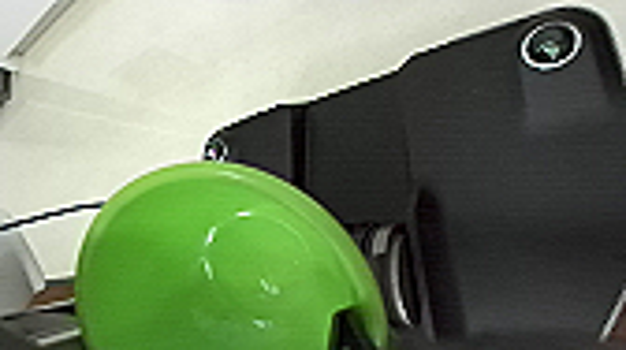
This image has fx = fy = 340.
How far is the bright green bowl at (225, 266) from where the picture was taken? Use cm. A rough figure will do. Return JSON.
Answer:
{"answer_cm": 16}
Estimate the camera's range to the point at (519, 329). Use cm. A rough figure will do. Return JSON.
Answer:
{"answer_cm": 35}
From this vantage point, how far off is the point at (270, 128)? Use cm. A rough figure will do. Return JSON.
Answer:
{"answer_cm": 61}
What distance is the point at (214, 221) from the camera at? Use cm. A rough figure will do. Return JSON.
Answer:
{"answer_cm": 16}
Is it more than 90 centimeters from the camera to the point at (173, 68)? Return JSON.
Answer:
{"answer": true}
Please compute the straight-line distance between the point at (489, 135) and the bright green bowl at (225, 266). Use cm. A rough figure will do. Return JSON.
Answer:
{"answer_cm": 35}
